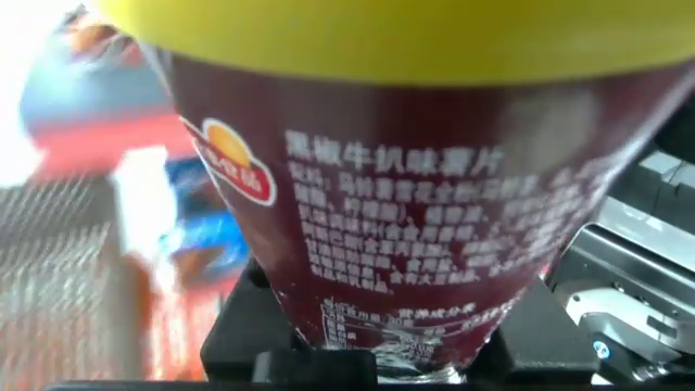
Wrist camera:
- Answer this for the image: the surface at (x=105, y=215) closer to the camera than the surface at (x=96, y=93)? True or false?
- False.
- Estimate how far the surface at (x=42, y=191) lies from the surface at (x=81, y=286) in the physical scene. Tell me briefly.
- Roughly 9.8 cm.
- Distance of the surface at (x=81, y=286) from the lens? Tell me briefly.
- It's 34.9 cm away.
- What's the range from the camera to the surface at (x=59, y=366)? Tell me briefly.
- 31.7 cm from the camera.
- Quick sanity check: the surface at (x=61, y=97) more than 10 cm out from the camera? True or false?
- True.
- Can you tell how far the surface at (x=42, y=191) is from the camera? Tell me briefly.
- I'd estimate 33.6 cm.
